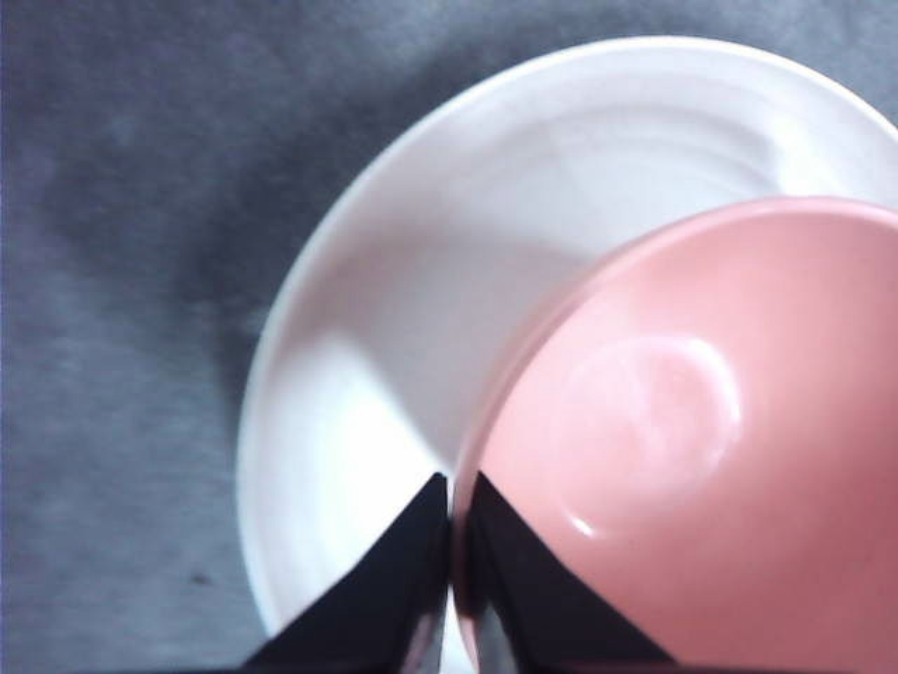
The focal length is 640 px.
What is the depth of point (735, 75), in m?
0.163
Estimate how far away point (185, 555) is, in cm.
16.3
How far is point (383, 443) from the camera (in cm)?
16.1
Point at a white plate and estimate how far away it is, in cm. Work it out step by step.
Position in the image: (597, 143)
Edges: (239, 450), (801, 66)
Apparent size = √((801 − 239)² + (450 − 66)²) = 681 px
Physical size ≈ 17.0 cm
Depth = focal length × physical size / apparent size = 640 × 17.0 / 681 = 16.0 cm
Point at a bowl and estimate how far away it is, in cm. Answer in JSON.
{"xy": [688, 427], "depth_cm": 17.0}
